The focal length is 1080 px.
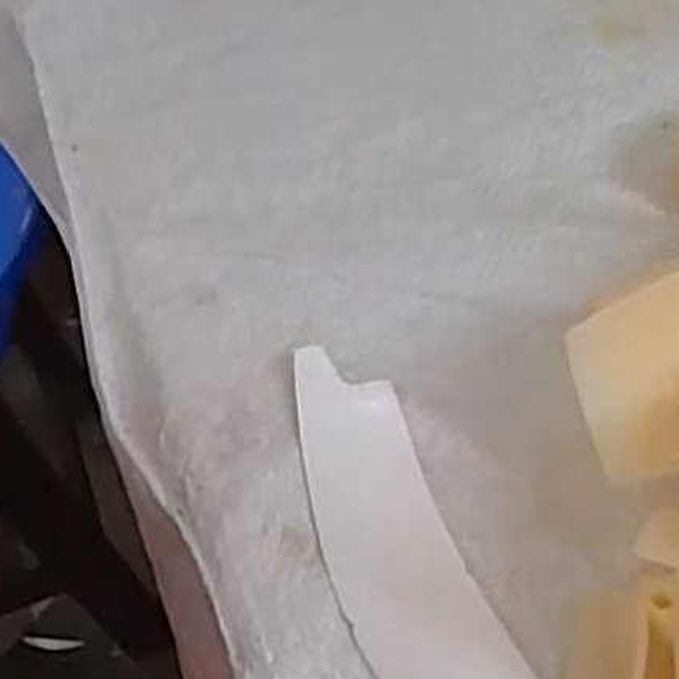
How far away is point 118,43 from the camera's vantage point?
0.423 meters

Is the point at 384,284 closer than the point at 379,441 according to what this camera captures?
No

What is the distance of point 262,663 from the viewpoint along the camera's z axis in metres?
0.271

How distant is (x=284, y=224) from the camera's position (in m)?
0.358

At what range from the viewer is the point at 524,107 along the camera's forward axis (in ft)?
1.281

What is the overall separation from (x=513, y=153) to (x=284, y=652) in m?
0.194

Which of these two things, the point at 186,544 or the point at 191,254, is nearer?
the point at 186,544

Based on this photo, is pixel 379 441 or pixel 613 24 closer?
pixel 379 441

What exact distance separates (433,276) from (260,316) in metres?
0.055

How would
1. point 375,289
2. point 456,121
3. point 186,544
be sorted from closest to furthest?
point 186,544 → point 375,289 → point 456,121

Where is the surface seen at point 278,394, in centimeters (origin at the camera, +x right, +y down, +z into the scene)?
(-1.8, 1.6, 32.0)

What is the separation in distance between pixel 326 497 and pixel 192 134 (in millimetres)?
160

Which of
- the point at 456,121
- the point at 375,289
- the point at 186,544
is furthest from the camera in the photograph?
the point at 456,121

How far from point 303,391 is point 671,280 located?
0.109m

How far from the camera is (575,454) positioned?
29.8 centimetres

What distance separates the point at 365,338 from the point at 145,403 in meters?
0.071

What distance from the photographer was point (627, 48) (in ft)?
1.344

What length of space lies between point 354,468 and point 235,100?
17.2 centimetres

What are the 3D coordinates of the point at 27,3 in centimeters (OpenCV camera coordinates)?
(-12.4, -13.3, 43.7)

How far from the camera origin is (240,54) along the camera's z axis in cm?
42.6

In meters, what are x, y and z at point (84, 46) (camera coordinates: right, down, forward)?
(-0.098, -0.113, 0.422)

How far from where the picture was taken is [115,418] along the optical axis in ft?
1.117

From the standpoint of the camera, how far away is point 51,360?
1068mm
